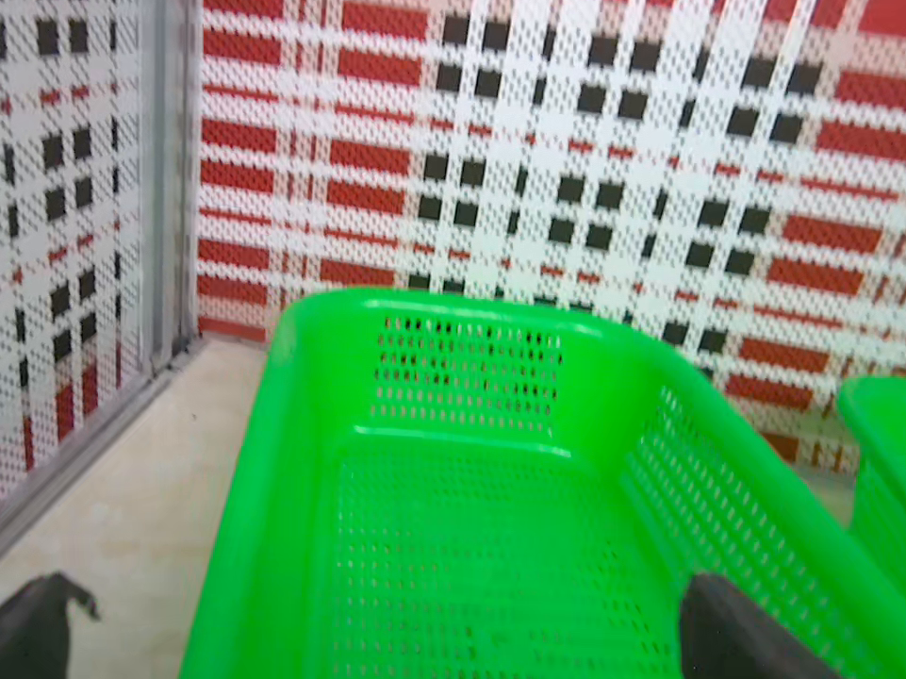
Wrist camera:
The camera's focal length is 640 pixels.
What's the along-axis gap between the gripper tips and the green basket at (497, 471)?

I'd say 26.2 centimeters.

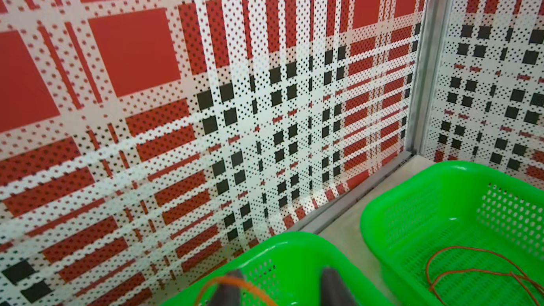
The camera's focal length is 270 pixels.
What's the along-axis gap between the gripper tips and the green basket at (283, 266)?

I'd say 18.2 centimeters.

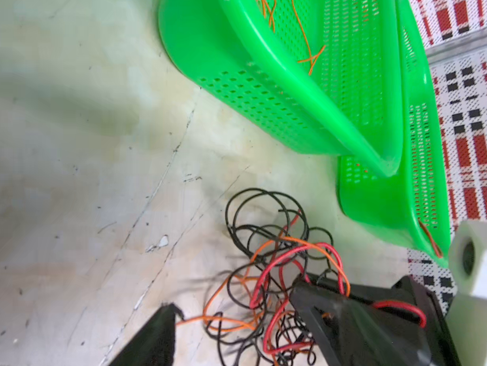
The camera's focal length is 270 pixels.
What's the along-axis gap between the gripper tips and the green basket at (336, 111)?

I'd say 8.8 centimeters.

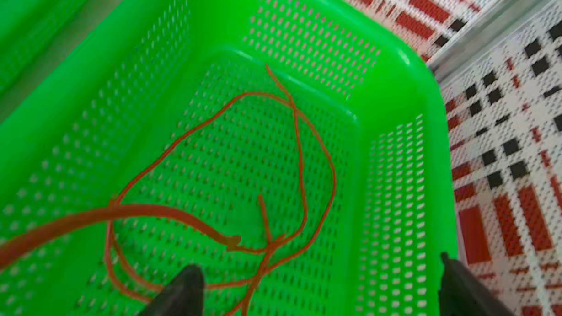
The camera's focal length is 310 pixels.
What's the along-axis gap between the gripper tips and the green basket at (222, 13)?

I'd say 24.4 centimeters.

